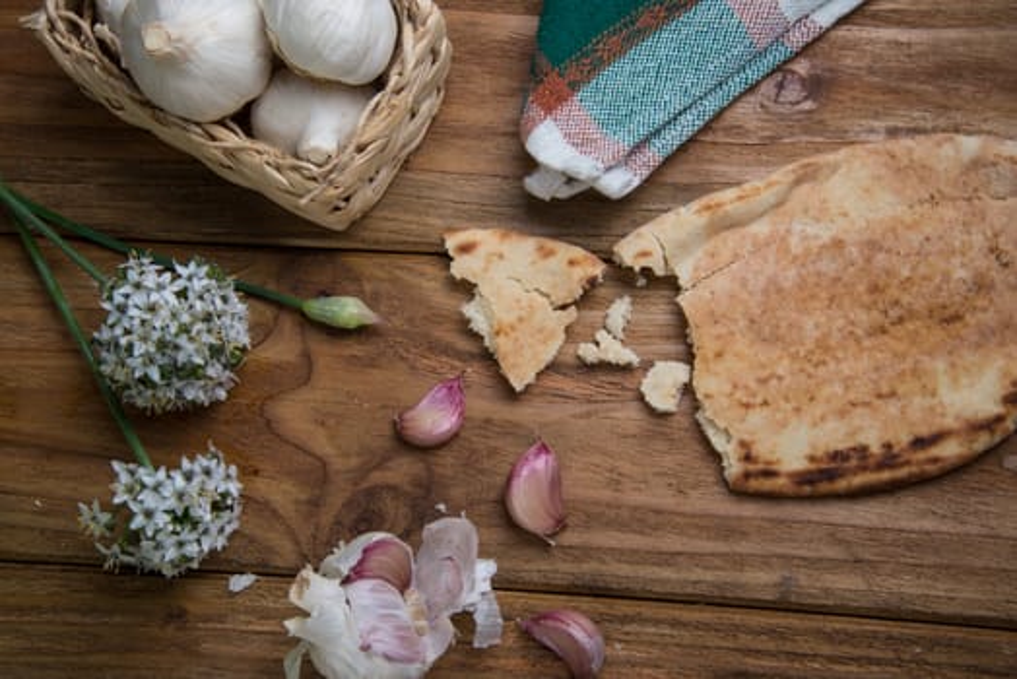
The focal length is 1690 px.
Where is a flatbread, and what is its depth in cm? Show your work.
Pixel: (521, 293)
Edges: (497, 229), (546, 365)
Size in the image = √((546 − 497)² + (365 − 229)²) = 145 px
Physical size ≈ 4.6 cm
Distance = focal length × physical size / size in the image = 1690 × 4.6 / 145 = 53.6 cm
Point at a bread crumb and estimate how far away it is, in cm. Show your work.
Pixel: (606, 352)
Edges: (579, 346), (637, 357)
Size in the image = √((637 − 579)² + (357 − 346)²) = 59 px
Physical size ≈ 1.9 cm
Distance = focal length × physical size / size in the image = 1690 × 1.9 / 59 = 54.4 cm
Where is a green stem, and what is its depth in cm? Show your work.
Pixel: (132, 249)
Edges: (0, 191), (299, 307)
Size in the image = √((299 − 0)² + (307 − 191)²) = 321 px
Physical size ≈ 10.3 cm
Distance = focal length × physical size / size in the image = 1690 × 10.3 / 321 = 54.2 cm
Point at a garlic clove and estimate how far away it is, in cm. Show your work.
Pixel: (536, 493)
Edges: (534, 445), (540, 536)
Size in the image = √((540 − 534)² + (536 − 445)²) = 91 px
Physical size ≈ 2.8 cm
Distance = focal length × physical size / size in the image = 1690 × 2.8 / 91 = 52.0 cm
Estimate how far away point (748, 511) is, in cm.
52.6
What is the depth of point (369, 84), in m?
0.518
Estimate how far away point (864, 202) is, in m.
0.527
